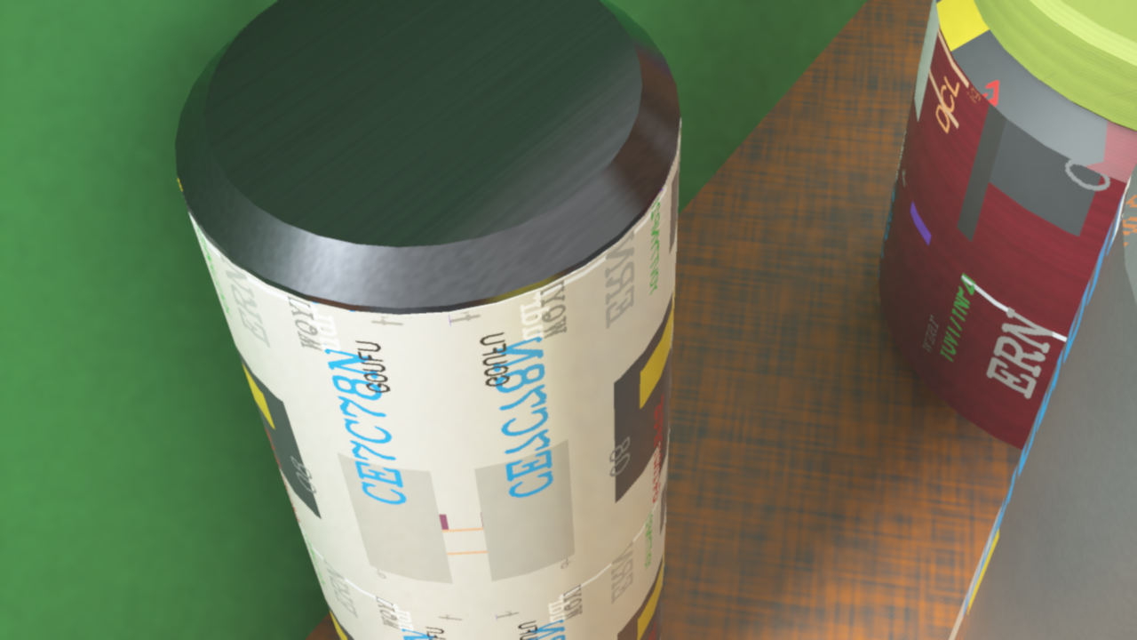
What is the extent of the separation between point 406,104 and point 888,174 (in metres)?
0.200

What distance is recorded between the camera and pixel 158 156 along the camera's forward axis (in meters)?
0.164

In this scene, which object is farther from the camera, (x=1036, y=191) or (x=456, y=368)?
(x=1036, y=191)

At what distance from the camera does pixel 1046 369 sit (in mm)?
246

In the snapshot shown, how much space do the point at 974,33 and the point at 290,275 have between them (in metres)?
0.139

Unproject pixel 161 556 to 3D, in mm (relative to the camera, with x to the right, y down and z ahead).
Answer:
(-59, 34, 202)

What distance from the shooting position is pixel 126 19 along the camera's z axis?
0.151 meters

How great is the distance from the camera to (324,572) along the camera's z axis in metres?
0.189

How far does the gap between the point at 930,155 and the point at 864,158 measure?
3.10 inches

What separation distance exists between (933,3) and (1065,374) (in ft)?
0.331

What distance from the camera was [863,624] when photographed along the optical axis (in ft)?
0.820

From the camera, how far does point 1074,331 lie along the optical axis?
16.5 cm

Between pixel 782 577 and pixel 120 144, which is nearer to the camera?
pixel 120 144

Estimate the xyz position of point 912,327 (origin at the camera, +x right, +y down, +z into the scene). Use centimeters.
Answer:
(6.7, 0.1, 27.2)

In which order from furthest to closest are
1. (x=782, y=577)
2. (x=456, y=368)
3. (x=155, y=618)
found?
(x=782, y=577) > (x=155, y=618) > (x=456, y=368)

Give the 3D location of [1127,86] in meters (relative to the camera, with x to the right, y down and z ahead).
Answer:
(0.081, -0.034, 0.202)

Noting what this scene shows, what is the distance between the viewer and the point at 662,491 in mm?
191

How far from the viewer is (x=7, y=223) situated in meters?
0.149

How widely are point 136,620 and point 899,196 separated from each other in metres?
0.158

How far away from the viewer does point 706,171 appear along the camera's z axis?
0.317m

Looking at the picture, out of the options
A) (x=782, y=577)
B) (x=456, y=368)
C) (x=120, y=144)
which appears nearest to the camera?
(x=456, y=368)

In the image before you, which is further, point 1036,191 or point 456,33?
point 1036,191

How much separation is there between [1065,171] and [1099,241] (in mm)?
14
